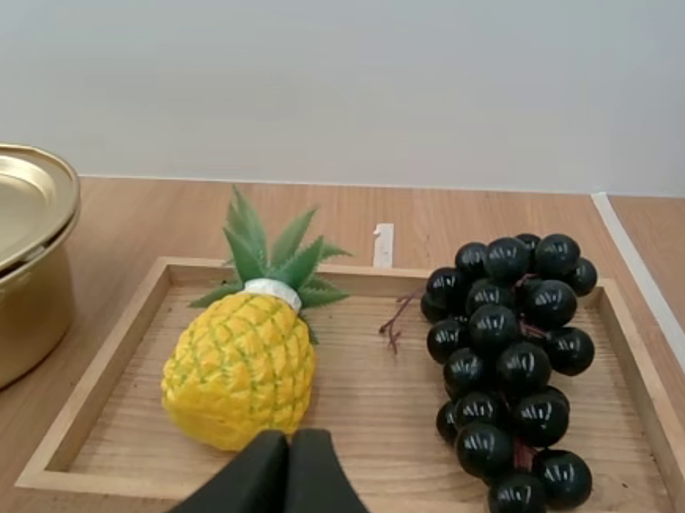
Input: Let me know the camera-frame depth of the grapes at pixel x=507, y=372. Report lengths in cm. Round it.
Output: 24 cm
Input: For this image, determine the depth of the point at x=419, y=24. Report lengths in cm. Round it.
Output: 42 cm
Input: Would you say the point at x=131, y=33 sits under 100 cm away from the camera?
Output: yes
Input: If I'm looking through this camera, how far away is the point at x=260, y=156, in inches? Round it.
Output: 19 in
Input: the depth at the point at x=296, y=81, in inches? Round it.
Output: 18 in
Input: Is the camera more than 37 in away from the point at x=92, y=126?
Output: no
